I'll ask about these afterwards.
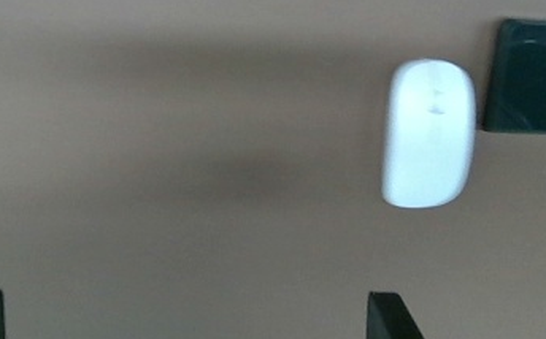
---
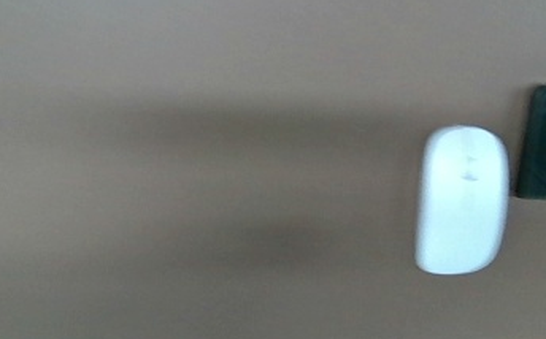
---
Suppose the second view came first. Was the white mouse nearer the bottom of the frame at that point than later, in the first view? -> yes
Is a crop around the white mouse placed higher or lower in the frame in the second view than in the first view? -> lower
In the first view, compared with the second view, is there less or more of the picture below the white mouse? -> more
